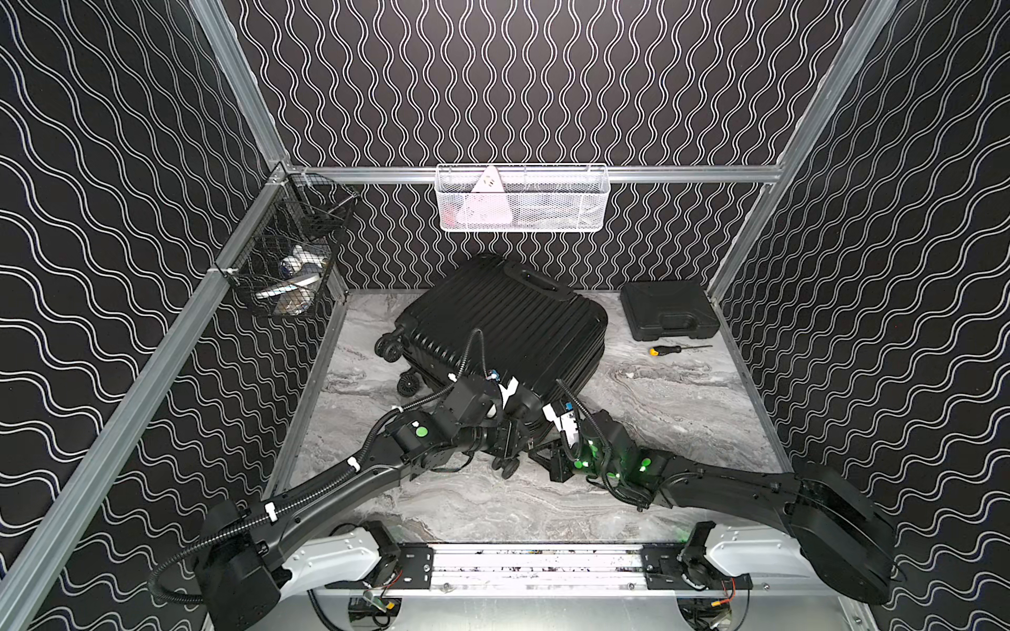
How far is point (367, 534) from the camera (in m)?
0.653
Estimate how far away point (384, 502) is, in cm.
83.8
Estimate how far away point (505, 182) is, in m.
0.940
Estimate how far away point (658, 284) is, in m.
1.235
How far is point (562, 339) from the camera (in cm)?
82.6
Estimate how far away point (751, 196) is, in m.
1.008
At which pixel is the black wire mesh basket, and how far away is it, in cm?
(278, 267), 85.9 cm
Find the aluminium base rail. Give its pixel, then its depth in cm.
(509, 570), 76.6 cm
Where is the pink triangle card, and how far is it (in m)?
(487, 203), 0.875 m
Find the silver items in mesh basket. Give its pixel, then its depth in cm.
(298, 272), 86.8 cm
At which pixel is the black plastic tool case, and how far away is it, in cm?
(652, 309), 111.6 cm
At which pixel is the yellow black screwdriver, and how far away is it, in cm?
(654, 350), 106.4 cm
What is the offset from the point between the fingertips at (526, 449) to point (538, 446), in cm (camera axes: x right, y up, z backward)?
2.1, 1.6, 3.0
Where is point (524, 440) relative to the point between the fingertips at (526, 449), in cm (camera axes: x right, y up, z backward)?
-0.8, 3.8, 7.2
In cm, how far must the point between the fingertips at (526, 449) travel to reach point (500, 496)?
13.5
